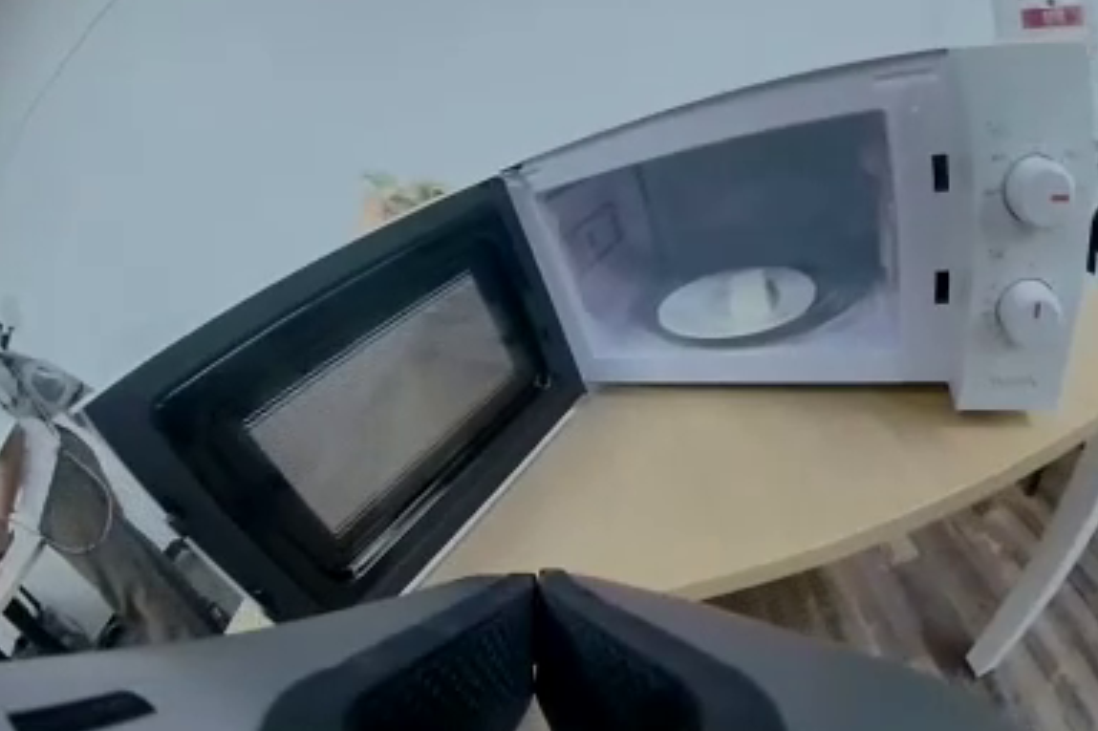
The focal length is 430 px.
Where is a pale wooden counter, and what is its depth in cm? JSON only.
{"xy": [766, 483], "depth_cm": 28.1}
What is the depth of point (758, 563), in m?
0.234
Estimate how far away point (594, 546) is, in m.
0.293
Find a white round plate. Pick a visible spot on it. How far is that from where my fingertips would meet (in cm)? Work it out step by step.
Where the fingertips would meet: at (513, 562), depth: about 10.7 cm
White round plate: at (741, 305), depth: about 37.6 cm
Ahead = object depth - fingertip depth = 37.6 - 10.7 = 26.9 cm
Right of the fingertips: about 19.2 cm
Down from the fingertips: about -10.3 cm
Distance = sqrt(ahead^2 + right^2 + down^2) = sqrt(26.9^2 + 19.2^2 + (-10.3)^2) = 34.6 cm
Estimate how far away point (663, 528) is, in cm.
28.4
